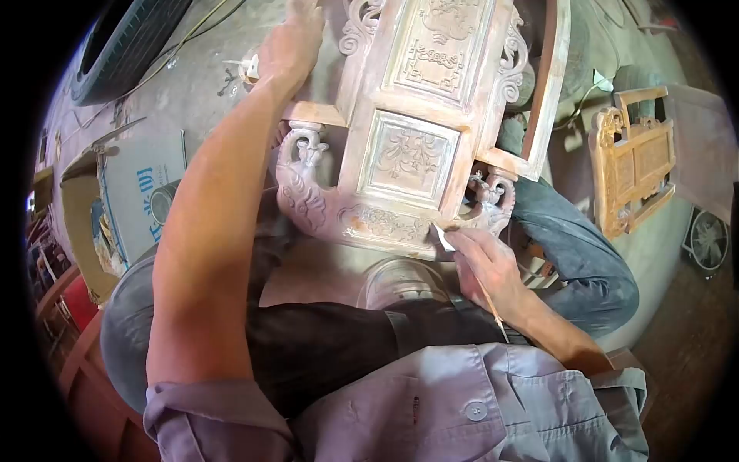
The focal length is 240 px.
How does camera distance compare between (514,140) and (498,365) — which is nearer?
(498,365)

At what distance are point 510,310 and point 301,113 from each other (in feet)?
1.241

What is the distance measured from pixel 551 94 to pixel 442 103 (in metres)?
0.192

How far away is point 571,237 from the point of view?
345 millimetres

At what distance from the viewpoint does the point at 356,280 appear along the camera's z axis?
59.8 centimetres

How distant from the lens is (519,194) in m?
0.414

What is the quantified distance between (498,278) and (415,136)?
208mm

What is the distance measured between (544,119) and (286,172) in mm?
397

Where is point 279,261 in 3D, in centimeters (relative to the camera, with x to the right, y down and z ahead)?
(-15.6, 3.6, 31.2)

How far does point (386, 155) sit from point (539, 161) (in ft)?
0.795

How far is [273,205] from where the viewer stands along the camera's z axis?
0.321 metres

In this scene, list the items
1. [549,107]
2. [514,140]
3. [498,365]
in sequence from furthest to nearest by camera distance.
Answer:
[514,140] → [549,107] → [498,365]

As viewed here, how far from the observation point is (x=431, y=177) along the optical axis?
1.041 feet

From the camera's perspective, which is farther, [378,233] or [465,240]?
[378,233]

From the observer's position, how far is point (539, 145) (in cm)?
29.7

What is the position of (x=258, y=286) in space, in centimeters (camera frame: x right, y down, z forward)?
(-15.6, 6.1, 25.0)

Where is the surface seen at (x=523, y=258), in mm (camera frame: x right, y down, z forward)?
(404, 65, 628)

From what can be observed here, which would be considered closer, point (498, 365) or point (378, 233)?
point (498, 365)

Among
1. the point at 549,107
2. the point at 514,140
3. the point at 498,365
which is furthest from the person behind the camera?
the point at 514,140

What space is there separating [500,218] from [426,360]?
0.249 meters

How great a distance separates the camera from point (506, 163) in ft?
1.004

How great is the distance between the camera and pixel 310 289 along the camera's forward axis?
0.622 metres

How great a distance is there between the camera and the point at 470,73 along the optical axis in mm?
254
